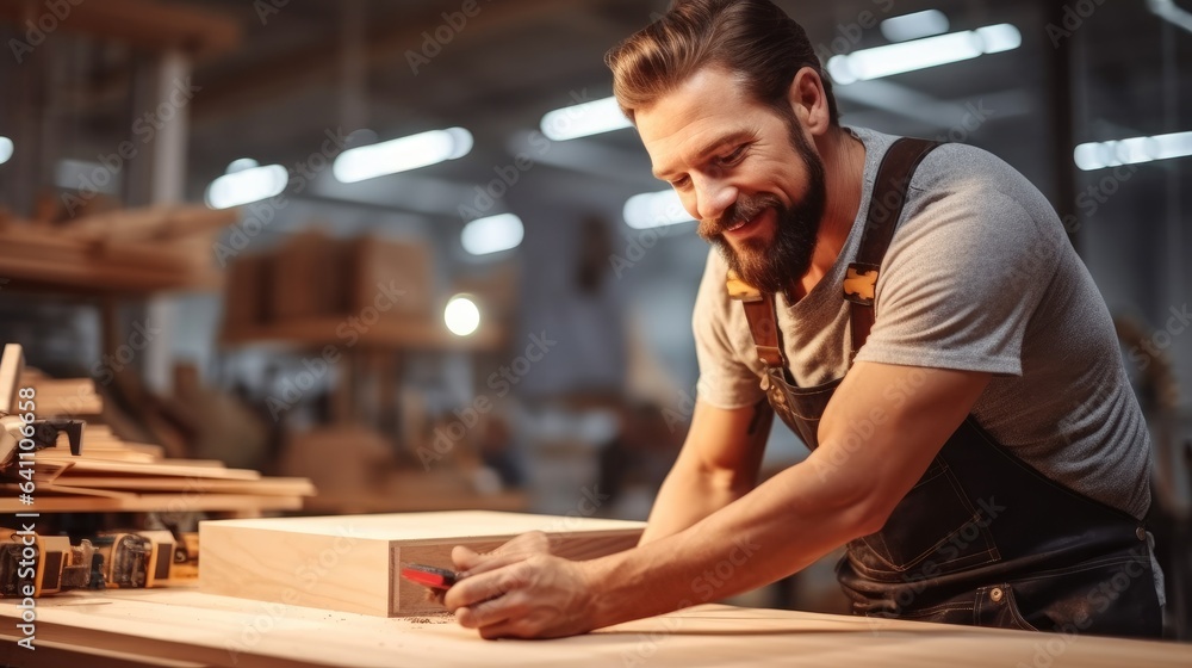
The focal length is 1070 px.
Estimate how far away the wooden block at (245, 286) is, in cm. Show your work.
Edges: (249, 255), (245, 326)
True span ≈ 27.8 cm
Span in the image = √((249 − 245)² + (326 − 255)²) = 71 px
Depth = focal length × true span / span in the image = 1070 × 27.8 / 71 = 419.0 cm
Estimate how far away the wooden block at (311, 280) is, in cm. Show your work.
Edges: (307, 231), (307, 318)
True span ≈ 32.9 cm
Span in the image = 318 − 231 = 87 px
Depth = focal length × true span / span in the image = 1070 × 32.9 / 87 = 404.6 cm
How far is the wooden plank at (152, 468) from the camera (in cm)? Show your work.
Edges: (72, 464), (256, 471)
True span ≈ 28.1 cm
Span in the image = √((256 − 72)² + (471 − 464)²) = 184 px
Depth = focal length × true span / span in the image = 1070 × 28.1 / 184 = 163.4 cm
